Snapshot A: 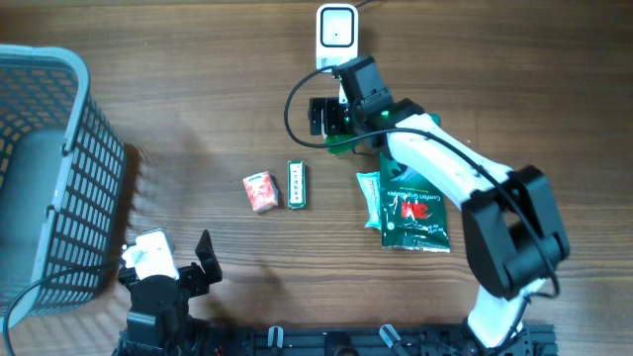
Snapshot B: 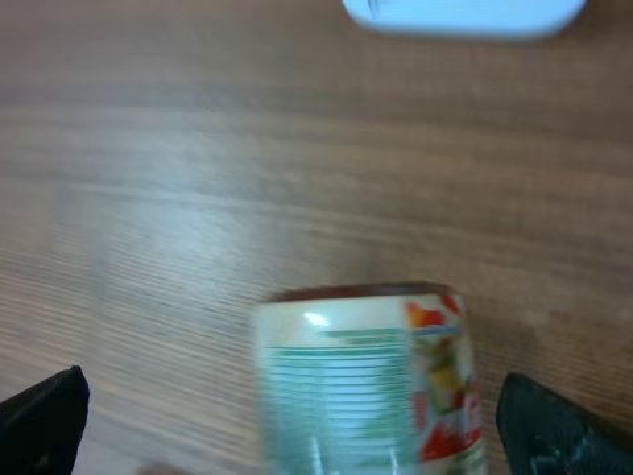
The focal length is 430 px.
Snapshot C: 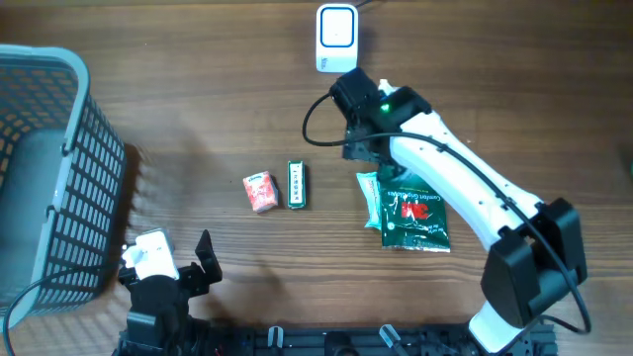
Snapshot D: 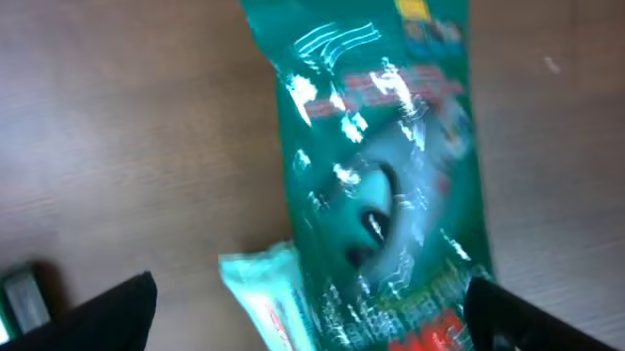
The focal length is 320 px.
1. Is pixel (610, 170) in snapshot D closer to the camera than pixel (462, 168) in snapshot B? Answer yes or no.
No
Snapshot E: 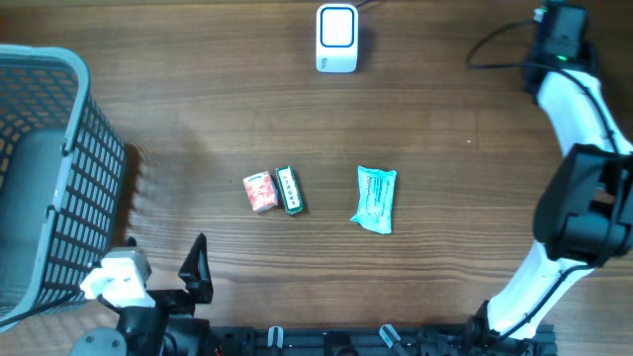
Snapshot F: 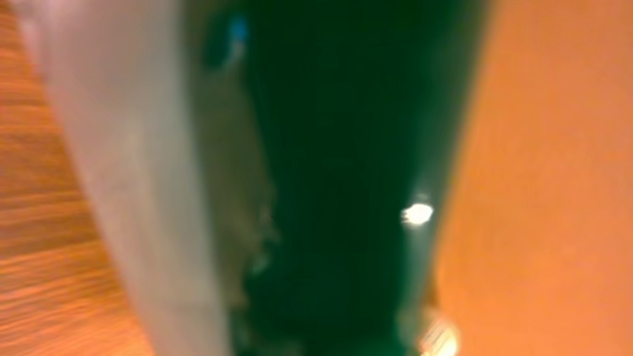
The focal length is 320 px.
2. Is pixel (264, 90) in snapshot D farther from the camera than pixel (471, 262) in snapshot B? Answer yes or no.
Yes
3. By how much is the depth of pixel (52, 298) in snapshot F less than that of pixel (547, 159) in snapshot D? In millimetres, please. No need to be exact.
69 millimeters
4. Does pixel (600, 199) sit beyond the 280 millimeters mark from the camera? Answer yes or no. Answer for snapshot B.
No
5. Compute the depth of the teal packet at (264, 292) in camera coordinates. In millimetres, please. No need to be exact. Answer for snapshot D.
Approx. 181 millimeters
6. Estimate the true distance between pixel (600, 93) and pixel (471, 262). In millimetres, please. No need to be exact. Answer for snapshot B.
Approx. 79 millimeters
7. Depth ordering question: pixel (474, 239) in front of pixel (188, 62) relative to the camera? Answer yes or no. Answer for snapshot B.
Yes
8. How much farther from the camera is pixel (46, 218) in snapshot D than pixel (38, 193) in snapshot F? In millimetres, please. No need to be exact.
27 millimeters
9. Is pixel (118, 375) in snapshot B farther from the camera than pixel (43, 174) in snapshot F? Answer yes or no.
Yes
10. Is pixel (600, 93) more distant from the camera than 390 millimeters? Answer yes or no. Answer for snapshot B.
No
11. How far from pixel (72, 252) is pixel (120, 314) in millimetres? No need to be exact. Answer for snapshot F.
Approx. 44 millimeters
